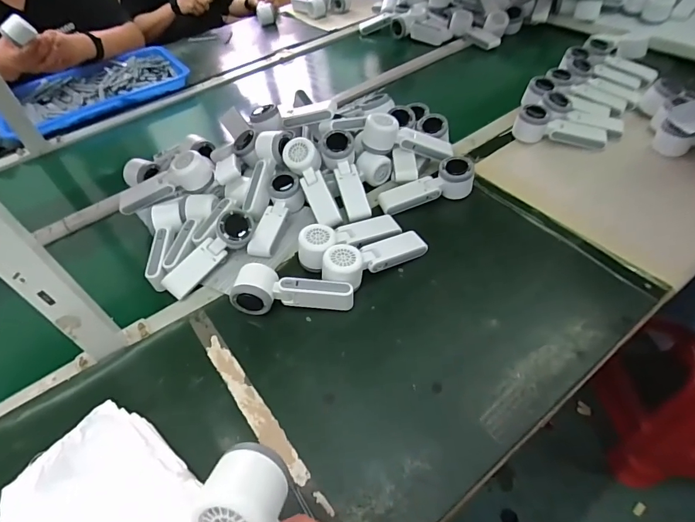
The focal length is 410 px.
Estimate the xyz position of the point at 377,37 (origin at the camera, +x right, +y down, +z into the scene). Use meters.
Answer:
(0.091, -0.689, 1.274)

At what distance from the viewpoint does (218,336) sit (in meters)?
0.57

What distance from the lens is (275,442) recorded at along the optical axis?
47.1cm

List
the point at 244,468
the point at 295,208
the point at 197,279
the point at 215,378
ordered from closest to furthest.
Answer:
the point at 244,468
the point at 215,378
the point at 197,279
the point at 295,208

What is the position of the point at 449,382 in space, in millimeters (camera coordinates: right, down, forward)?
(125, 149, 505)

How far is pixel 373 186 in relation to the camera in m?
0.75

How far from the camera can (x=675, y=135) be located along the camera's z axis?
28.38 inches

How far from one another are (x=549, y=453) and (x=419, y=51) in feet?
3.76

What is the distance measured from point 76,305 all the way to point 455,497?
0.48m

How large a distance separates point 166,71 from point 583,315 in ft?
3.93

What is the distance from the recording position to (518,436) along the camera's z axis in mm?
457

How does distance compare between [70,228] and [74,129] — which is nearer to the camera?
[70,228]

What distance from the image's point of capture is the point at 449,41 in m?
1.13

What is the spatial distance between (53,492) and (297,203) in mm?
500

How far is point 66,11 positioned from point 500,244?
4.867 ft

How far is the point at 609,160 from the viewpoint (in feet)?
2.79

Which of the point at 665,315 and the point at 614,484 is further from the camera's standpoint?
the point at 614,484

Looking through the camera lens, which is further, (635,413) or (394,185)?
(635,413)

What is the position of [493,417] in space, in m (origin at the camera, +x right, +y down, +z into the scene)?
(0.167, 0.180, 0.474)

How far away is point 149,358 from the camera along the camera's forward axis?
557 mm

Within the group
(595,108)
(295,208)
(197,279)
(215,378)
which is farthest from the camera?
(595,108)

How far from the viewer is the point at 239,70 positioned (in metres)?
1.17

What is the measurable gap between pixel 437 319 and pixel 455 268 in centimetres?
10.3
